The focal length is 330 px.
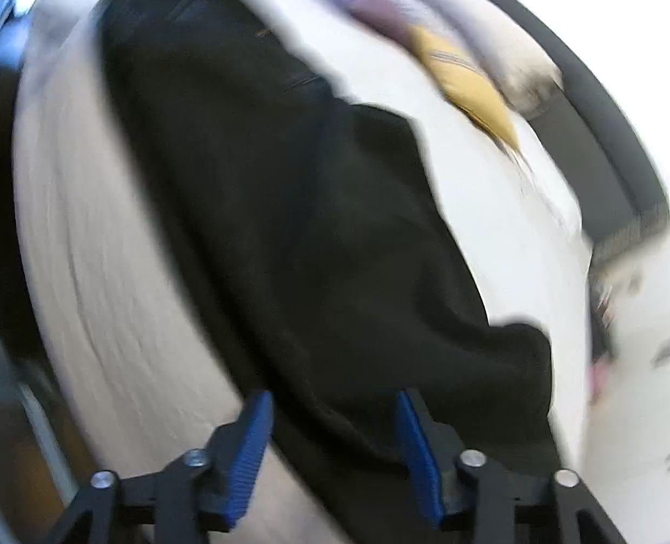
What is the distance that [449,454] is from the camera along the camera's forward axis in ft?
0.242

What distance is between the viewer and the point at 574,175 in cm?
155.4

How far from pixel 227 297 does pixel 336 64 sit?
47.1 centimetres

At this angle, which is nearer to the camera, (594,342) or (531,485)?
(531,485)

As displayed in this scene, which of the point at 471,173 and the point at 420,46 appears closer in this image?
the point at 471,173

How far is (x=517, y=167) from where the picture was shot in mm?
1056

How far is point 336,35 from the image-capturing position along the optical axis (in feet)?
1.891

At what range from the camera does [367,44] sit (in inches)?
27.04

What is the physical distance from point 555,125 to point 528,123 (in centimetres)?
17.3

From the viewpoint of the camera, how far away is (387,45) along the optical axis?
82.5 cm

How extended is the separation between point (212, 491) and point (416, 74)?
985 mm

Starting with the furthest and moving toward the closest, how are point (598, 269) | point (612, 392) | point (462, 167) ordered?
point (598, 269)
point (612, 392)
point (462, 167)

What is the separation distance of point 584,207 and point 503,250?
5.540 ft

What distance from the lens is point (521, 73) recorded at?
3.674ft

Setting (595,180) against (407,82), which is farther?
(595,180)

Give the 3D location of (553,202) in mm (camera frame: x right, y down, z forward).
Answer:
(1002, -347, 1289)

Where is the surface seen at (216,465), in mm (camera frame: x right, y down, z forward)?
(-30, 47, 69)

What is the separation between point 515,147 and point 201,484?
4.108 feet

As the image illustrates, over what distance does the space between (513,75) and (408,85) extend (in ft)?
2.886

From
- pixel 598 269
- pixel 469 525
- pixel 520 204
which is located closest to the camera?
pixel 469 525

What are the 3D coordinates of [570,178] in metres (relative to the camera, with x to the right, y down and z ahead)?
(1.380, -0.592, 1.572)

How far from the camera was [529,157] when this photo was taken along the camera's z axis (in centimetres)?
133.1

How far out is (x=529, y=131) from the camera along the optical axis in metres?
1.463
